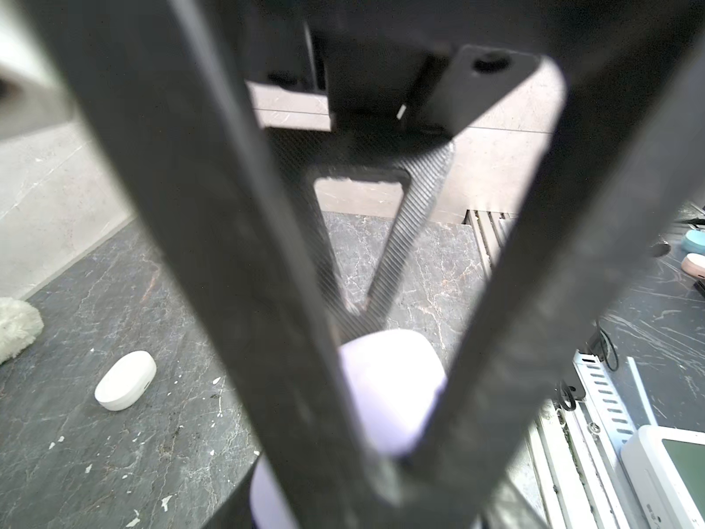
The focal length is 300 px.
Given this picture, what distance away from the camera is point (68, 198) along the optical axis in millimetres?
563

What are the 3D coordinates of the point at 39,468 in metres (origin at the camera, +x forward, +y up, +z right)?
(0.326, -0.185, -0.302)

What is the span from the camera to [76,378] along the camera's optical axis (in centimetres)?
39.2

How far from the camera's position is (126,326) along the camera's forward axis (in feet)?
1.473

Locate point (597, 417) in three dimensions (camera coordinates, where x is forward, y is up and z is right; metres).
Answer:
(0.329, -0.168, 0.288)

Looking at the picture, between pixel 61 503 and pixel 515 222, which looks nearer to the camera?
pixel 515 222

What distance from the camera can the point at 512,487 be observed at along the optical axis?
0.066 m

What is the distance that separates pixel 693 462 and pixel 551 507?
0.132 metres

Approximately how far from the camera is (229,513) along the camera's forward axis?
6.8cm

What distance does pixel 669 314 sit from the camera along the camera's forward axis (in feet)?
1.415

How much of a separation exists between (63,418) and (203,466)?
175 millimetres

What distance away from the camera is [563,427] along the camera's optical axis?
0.328m

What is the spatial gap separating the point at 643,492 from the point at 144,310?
2.074ft

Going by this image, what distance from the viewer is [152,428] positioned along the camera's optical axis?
347 millimetres

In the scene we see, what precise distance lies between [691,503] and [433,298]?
316 mm

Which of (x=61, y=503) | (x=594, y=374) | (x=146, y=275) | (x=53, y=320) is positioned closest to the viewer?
(x=61, y=503)

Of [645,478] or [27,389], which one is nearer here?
[645,478]
